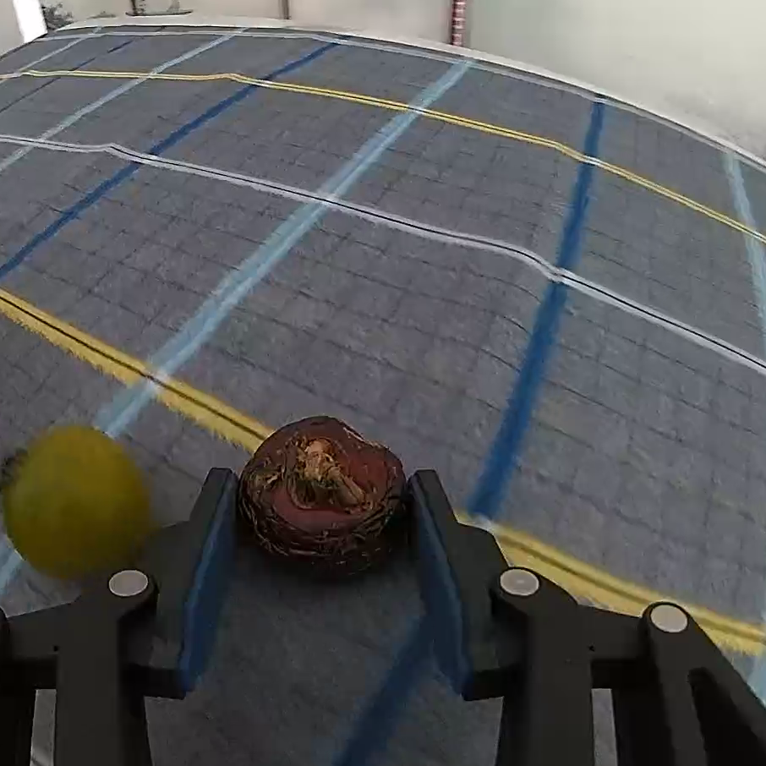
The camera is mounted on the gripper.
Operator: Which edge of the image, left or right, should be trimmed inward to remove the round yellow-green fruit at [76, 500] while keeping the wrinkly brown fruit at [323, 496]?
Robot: Left.
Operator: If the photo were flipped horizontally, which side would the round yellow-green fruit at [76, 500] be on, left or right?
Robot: Right.
